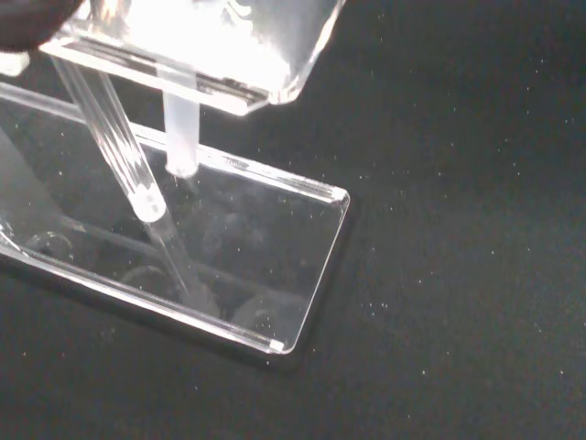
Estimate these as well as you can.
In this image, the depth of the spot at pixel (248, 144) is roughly 33.0 cm.
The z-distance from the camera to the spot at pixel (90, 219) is 30.4 cm.
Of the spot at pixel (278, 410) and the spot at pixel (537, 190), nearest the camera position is the spot at pixel (278, 410).
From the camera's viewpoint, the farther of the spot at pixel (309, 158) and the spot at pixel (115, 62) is the spot at pixel (309, 158).
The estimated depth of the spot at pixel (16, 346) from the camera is 27.2 cm.
